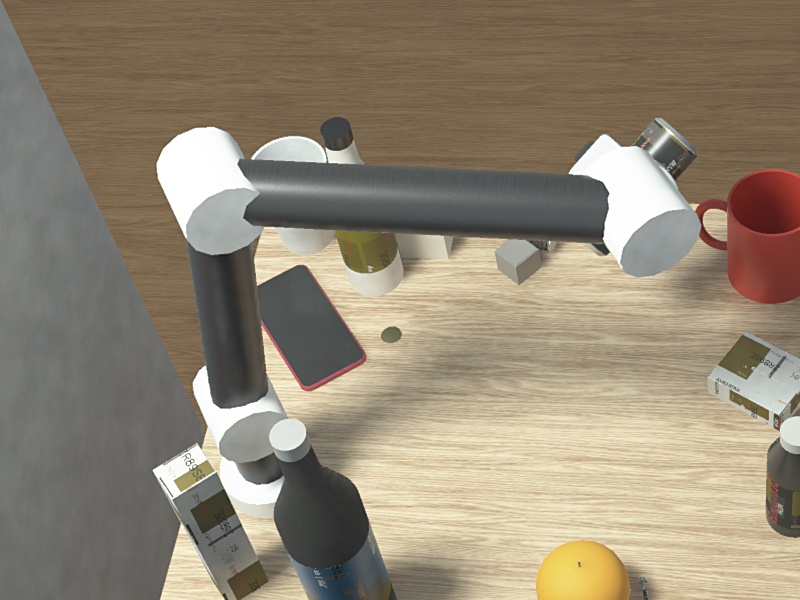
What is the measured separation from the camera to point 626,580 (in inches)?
55.81

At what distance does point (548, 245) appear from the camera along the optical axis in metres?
1.709

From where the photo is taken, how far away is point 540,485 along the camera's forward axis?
1.553 meters

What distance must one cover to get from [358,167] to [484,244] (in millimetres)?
498

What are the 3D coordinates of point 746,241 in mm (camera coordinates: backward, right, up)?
(-1579, 341, 58)

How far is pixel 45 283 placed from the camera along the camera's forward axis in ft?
5.900

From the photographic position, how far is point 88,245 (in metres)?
1.908

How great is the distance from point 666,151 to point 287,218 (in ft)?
1.301

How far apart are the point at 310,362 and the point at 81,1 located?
213.5cm

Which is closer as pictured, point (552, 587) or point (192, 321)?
point (552, 587)

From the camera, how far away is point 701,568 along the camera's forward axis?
4.826 feet

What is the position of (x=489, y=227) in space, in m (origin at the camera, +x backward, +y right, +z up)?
(-1.254, 0.070, 0.057)

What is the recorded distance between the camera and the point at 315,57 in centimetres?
334.8

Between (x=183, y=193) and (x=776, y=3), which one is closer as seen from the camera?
(x=183, y=193)

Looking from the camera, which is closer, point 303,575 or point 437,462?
point 303,575

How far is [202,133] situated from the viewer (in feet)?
4.240

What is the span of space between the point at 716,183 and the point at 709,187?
0.052 ft
